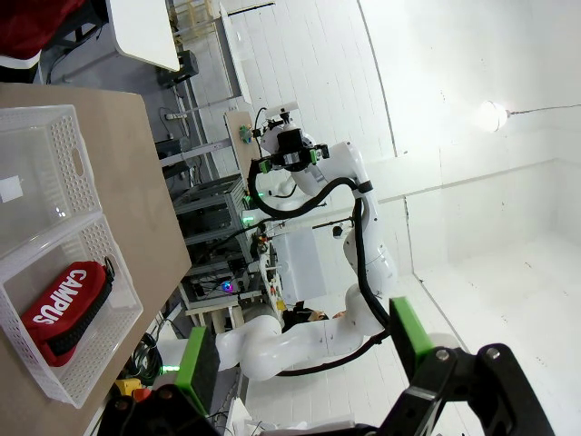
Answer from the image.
**Question:** Distance of the point at (539, 282) from the lens?
A: 3.4 feet
B: 5.2 feet
C: 7.9 feet
D: 12.2 feet
**Answer:** D

**Question:** Depth estimate for the pouch at pixel (68, 303), please.
A: 0.4 feet
B: 1.4 feet
C: 0.8 feet
D: 2.5 feet
**Answer:** B

**Question:** How do the point at (388, 35) and the point at (235, 186) compare, which is closer to the camera?
A: the point at (388, 35)
B: the point at (235, 186)
**Answer:** B

**Question:** How far is the point at (331, 72) from where the picture was taken?
A: 7.9 feet
B: 4.7 feet
C: 2.8 feet
D: 13.2 feet
**Answer:** D

**Question:** Using depth, how far is the point at (29, 186) from the pouch at pixel (68, 303)?
A: 0.7 feet
B: 0.4 feet
**Answer:** A

**Question:** The point at (29, 186) and the point at (177, 297): which is further from the camera?
A: the point at (29, 186)
B: the point at (177, 297)
**Answer:** B

**Question:** If I drew a straight line from the point at (539, 282) to the point at (331, 72), how long would it be?
A: 6.3 feet
B: 63.1 feet
C: 13.6 feet
D: 29.3 feet
**Answer:** C

